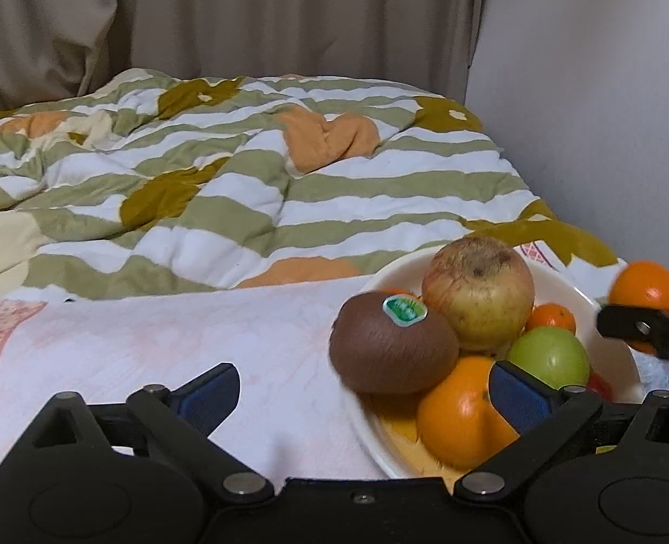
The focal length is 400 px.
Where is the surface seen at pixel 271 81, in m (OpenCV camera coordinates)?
(-0.183, -0.532, 1.042)

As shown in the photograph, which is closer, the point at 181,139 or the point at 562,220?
the point at 181,139

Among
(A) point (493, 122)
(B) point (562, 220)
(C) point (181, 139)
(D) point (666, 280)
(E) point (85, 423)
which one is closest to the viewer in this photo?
(E) point (85, 423)

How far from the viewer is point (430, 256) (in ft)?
0.895

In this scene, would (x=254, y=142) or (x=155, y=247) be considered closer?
(x=155, y=247)

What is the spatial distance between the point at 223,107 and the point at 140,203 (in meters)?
0.411

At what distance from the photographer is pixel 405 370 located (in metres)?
0.183

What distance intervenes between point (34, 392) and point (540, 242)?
1.452 feet

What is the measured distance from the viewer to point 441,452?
188 millimetres

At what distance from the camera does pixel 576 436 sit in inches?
2.86

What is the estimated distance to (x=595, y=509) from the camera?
0.046 metres

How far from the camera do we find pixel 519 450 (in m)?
0.069

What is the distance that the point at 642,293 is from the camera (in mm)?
172

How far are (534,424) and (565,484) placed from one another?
5.3 centimetres

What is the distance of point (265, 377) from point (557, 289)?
215 mm

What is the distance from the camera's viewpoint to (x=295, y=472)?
0.652ft

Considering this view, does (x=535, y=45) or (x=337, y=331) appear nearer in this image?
(x=337, y=331)

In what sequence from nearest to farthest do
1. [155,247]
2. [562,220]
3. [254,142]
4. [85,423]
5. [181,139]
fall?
[85,423] → [155,247] → [254,142] → [181,139] → [562,220]

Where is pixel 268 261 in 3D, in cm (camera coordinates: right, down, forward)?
(-9.2, -1.4, 56.5)

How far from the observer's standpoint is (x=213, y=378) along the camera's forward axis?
0.127m

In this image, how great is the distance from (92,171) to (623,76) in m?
1.056

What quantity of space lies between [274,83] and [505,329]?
1.018m

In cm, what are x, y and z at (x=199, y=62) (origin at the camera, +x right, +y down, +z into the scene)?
(-45.0, -68.0, 114.4)
